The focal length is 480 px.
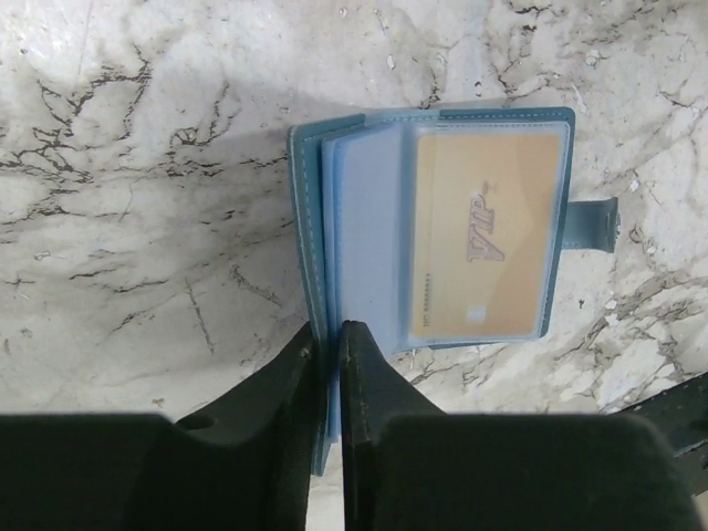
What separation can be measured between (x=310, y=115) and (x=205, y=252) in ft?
0.20

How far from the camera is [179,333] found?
0.17m

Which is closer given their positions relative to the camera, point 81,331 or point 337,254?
point 337,254

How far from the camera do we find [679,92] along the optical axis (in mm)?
236

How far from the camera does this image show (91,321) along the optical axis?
161mm

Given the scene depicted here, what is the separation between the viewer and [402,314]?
0.20 m

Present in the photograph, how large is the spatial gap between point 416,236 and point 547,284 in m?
0.07

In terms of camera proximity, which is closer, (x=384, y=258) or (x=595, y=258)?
(x=384, y=258)

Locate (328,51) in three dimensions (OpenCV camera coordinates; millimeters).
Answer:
(-9, -73, 163)

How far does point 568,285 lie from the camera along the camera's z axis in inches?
9.81

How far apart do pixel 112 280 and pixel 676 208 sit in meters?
0.28

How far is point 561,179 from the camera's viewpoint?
7.67 inches

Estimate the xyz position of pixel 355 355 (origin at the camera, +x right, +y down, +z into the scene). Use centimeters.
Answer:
(0.0, 2.1, 11.0)

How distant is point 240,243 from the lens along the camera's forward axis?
0.17m

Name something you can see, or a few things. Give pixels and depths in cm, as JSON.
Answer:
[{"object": "card holder", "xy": [436, 221], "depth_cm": 18.9}]

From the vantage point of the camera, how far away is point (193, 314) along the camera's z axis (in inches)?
6.86

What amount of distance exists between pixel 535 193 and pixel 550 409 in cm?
14.8

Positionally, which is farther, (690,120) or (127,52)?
(690,120)
